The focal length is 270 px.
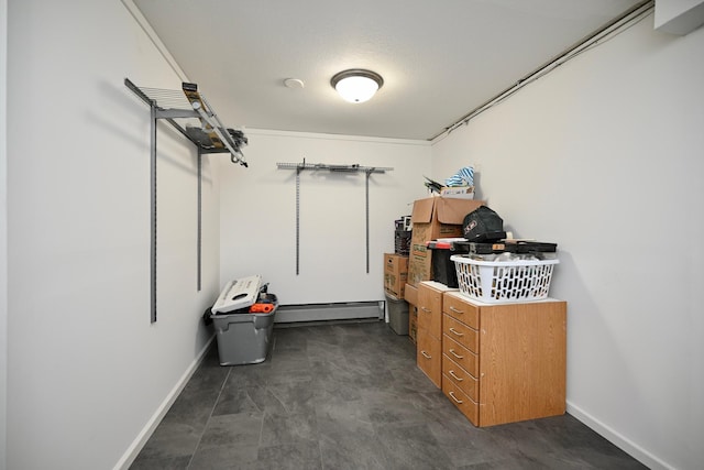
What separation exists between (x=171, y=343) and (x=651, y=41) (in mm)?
3271

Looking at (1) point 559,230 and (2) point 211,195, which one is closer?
(1) point 559,230

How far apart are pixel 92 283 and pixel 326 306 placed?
260 cm

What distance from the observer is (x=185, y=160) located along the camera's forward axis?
208cm

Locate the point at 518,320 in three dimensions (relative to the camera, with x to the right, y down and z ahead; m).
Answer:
(1.02, 0.52, 1.65)

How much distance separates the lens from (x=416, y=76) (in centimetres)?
212

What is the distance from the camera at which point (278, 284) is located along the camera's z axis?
131 inches

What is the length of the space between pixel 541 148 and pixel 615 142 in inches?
18.9

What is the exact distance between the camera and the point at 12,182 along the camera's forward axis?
0.81 meters

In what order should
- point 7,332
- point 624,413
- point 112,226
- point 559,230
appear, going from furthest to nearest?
point 559,230 → point 624,413 → point 112,226 → point 7,332

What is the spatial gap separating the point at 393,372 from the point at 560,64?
8.45 ft

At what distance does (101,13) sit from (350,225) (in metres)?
2.69

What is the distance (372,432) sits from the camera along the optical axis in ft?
5.18

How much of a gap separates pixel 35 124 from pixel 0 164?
25 centimetres

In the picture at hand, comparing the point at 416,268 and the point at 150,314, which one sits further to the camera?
the point at 416,268

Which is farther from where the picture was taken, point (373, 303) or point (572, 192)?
point (373, 303)

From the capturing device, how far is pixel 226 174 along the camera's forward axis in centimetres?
321

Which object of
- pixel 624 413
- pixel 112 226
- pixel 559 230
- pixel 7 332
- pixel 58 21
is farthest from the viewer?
pixel 559 230

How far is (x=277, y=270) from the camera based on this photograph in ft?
11.0

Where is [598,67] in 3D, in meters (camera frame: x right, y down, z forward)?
(1.47, -1.00, 1.62)

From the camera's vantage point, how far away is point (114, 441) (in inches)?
48.5

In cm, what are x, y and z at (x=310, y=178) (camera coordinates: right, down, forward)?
(-52, -70, 339)

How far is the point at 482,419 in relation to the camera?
1603 mm
